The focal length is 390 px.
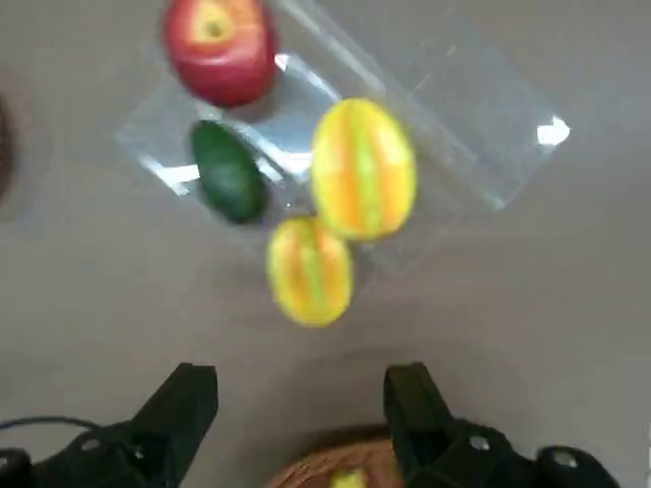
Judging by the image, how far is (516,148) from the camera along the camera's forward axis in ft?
1.390

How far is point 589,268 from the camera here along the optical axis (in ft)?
1.462

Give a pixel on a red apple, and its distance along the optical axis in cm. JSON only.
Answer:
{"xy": [219, 49], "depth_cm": 24.5}

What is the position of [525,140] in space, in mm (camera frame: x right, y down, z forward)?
(213, -116, 423)

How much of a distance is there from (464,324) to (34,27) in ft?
1.763

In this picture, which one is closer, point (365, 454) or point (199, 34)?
point (199, 34)

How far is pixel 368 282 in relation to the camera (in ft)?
1.419

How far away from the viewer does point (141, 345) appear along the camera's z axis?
427mm

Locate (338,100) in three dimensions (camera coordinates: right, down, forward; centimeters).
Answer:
(1.0, -15.3, 40.6)

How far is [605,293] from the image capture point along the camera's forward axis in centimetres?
45.1

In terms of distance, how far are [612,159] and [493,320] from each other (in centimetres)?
22.2

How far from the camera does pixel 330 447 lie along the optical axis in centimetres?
45.5

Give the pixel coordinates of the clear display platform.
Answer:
(488, 112)

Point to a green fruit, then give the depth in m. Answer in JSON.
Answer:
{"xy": [229, 184], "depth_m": 0.330}

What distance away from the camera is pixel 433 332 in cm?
44.5

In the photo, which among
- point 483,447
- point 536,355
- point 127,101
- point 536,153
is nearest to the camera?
point 483,447

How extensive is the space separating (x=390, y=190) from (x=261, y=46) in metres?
0.126

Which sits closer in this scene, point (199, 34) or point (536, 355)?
point (199, 34)

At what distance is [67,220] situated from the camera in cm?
40.6

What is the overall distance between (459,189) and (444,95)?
0.330 ft
